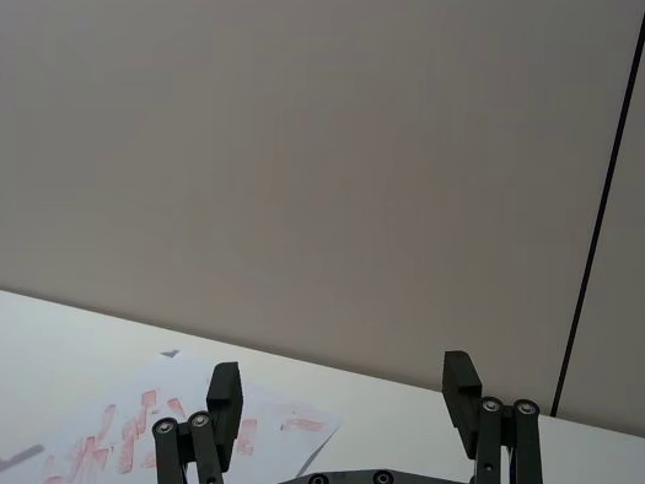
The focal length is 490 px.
Estimate the camera's range to the spot at pixel column 372, row 7. (Unit: cm) Answer in a sentence.
The distance between the lens and the spot at pixel column 372, row 7 is 35.9 centimeters.
How far back from the lens is the spot at pixel column 160, row 151? (Unit: cm) Answer in a sentence.
From where the picture was taken, the spot at pixel column 160, row 151 is about 47.2 centimeters away.
Check if the spot at pixel column 336, row 390 is closer to camera than the spot at pixel column 26, row 179. True or false?
true
Say the depth of the spot at pixel column 82, row 202. (Unit: cm) Answer in a sentence.
From the viewpoint of this photo, the spot at pixel column 82, row 202 is 53.0 centimeters away.
19 centimeters — is the spot at pixel column 70, row 429 closer than that to the camera? True or false?
false
What is the depth value of the spot at pixel column 74, row 119? (Unit: cm) Answer in a sentence.
The range from the camera to the spot at pixel column 74, row 119 is 49.2 centimeters.
